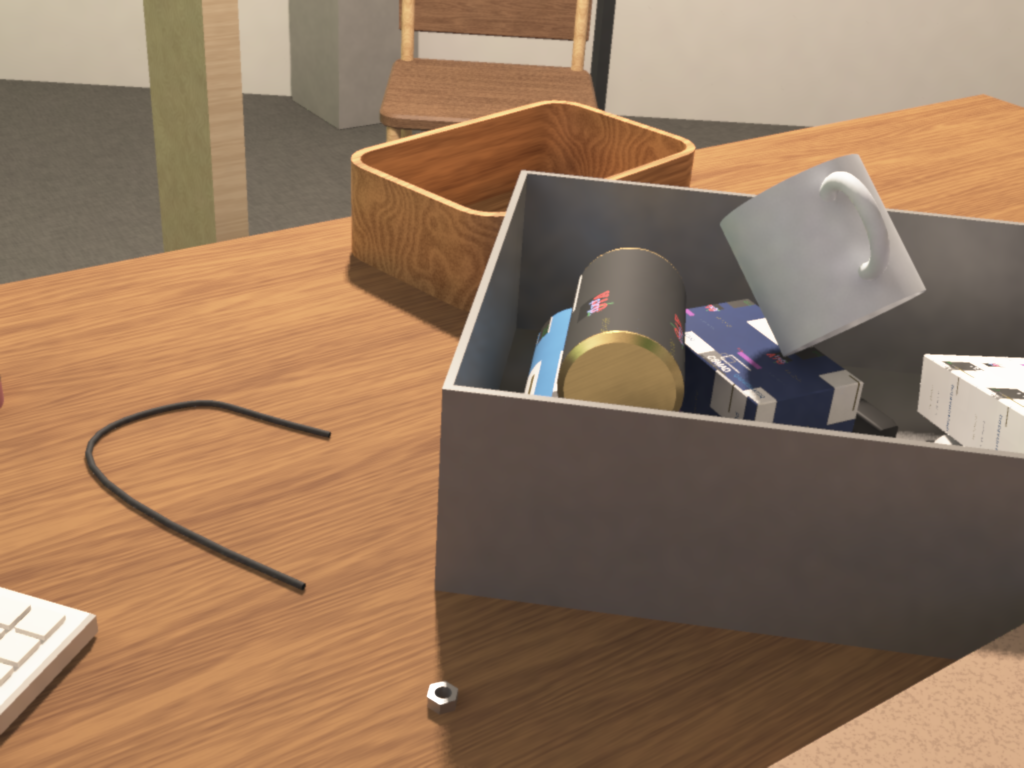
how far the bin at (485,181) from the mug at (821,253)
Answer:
475 mm.
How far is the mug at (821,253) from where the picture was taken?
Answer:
676 mm.
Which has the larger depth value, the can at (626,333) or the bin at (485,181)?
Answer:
The bin.
